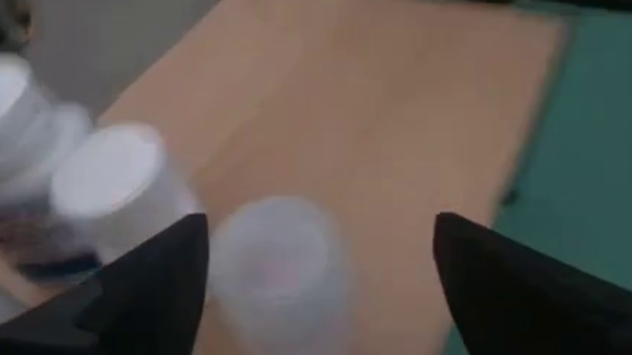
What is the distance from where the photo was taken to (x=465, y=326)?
0.096 metres

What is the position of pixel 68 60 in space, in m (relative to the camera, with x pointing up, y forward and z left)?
(0.523, 2.021, 1.115)

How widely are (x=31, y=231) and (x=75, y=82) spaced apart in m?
2.056

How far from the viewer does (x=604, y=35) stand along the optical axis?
1.451ft

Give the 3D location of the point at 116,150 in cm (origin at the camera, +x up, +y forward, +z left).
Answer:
(0.8, 13.5, 5.9)

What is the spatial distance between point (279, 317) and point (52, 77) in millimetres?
2228

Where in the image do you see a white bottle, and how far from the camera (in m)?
(279, 285), 0.123 m

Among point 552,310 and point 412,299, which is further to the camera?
point 412,299

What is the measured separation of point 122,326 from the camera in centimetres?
6.2

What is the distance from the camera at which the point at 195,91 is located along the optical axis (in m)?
0.245

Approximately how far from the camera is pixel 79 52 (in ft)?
6.746

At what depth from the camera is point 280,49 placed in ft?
0.852

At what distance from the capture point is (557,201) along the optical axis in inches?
13.70

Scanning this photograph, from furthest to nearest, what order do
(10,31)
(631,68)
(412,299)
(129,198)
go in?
(10,31) → (631,68) → (412,299) → (129,198)

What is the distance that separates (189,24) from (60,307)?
2.202 metres

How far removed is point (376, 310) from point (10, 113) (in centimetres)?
12.7

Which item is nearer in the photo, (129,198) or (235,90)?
(129,198)

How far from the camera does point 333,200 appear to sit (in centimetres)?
19.3
